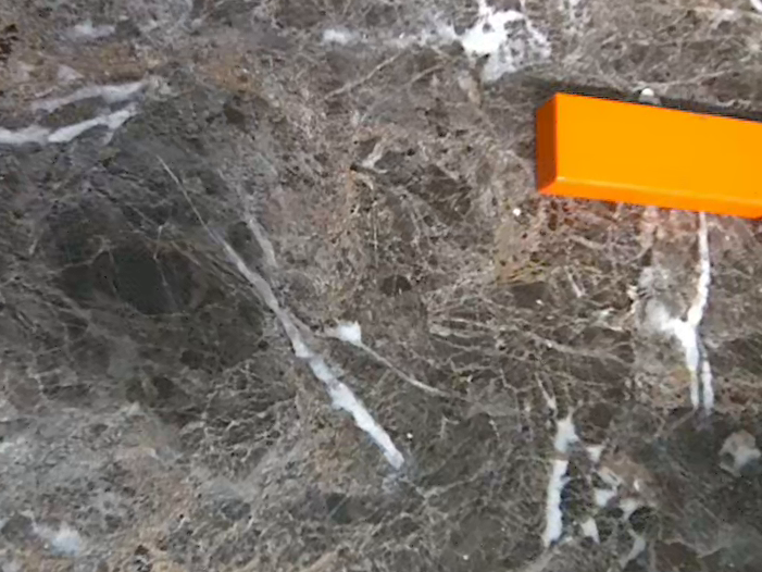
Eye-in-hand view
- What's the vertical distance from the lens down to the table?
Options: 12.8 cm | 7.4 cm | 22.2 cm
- 22.2 cm
